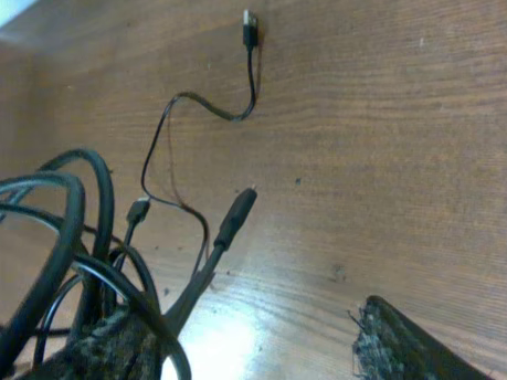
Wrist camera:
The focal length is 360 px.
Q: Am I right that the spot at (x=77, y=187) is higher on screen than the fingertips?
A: Yes
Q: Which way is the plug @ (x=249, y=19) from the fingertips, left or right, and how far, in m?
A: Left by 0.013 metres
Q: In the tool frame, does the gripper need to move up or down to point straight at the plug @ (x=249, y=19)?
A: Up
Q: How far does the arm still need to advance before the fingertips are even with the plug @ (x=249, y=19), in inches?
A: 10.6 inches
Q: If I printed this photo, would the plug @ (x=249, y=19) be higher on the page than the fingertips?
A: Yes
